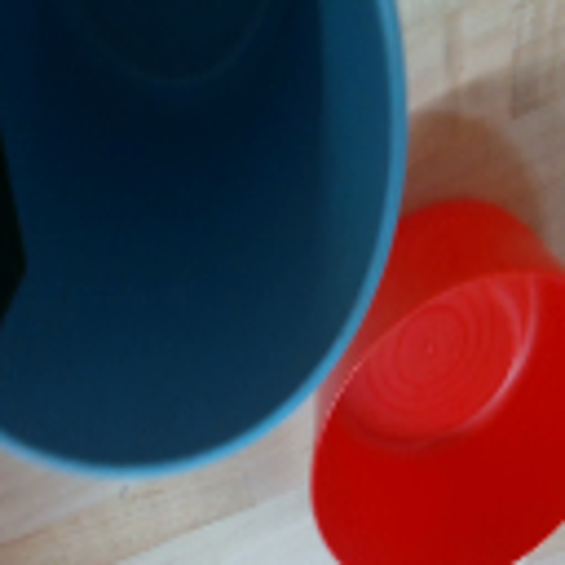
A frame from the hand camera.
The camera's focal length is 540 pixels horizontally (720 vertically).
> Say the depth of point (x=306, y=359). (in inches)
3.7 inches
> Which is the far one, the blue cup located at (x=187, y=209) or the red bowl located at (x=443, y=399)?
the red bowl
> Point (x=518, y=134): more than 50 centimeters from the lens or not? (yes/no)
no
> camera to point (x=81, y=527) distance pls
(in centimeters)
26.2 centimeters
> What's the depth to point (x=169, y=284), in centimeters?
12.5 centimeters
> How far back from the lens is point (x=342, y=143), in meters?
0.100 meters
